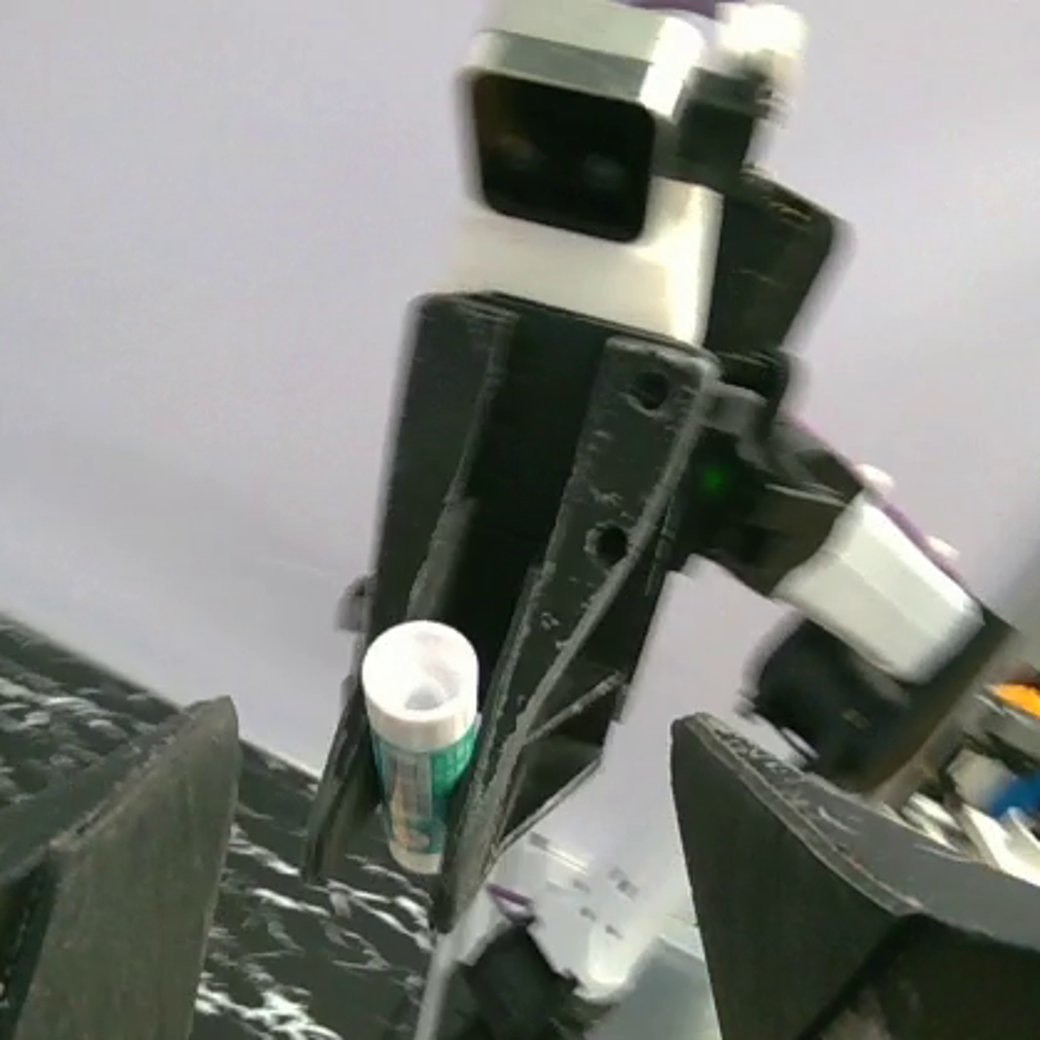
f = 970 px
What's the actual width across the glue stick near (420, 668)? 1.7 cm
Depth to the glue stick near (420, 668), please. 16.4 cm
